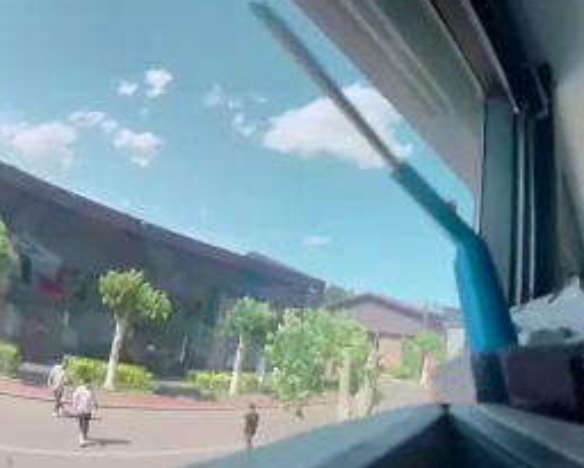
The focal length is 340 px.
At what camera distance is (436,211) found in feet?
0.646

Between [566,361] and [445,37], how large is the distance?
50.6 cm

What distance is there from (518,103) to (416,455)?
0.561m

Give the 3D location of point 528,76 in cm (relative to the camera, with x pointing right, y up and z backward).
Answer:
(33.4, 24.7, -40.5)

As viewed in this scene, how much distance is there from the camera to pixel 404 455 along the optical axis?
3.04 inches

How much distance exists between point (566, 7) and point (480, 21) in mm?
219

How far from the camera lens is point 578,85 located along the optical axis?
0.497 m

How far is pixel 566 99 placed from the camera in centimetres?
54.3

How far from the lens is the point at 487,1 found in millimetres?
323

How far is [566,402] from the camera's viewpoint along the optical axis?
0.121 meters

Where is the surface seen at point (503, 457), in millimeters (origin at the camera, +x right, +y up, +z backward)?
(47, -56, -64)

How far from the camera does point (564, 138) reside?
2.142 feet

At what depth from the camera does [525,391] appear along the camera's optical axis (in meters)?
0.111

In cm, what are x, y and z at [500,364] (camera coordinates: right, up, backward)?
(7.8, -5.3, -11.2)

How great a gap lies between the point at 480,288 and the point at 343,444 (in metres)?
0.137

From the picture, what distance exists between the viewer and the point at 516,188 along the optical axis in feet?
1.416
